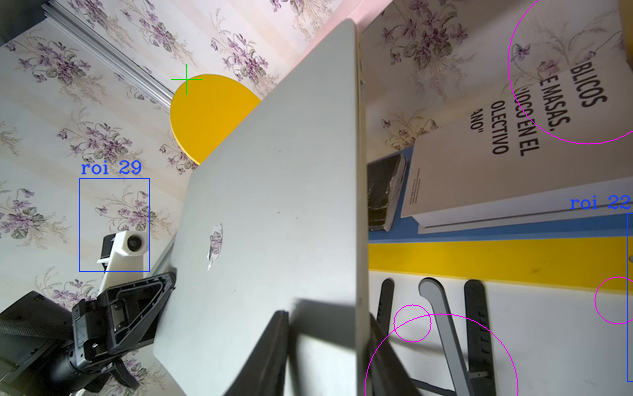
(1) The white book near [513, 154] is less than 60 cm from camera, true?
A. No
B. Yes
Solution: B
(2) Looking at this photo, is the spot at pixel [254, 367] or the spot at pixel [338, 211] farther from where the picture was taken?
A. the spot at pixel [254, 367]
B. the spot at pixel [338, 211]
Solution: B
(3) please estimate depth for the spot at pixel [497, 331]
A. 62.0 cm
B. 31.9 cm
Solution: B
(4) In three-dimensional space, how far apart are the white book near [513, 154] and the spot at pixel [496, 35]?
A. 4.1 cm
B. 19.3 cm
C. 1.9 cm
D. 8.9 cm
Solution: B
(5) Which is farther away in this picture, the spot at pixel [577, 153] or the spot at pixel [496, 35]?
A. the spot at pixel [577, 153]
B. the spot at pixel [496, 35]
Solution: B
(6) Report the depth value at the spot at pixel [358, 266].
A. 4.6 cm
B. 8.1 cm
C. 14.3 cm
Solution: B
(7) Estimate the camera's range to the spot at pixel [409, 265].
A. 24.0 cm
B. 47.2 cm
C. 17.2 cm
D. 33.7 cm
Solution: B
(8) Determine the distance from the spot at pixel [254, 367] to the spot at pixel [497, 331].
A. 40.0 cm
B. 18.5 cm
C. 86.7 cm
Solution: A
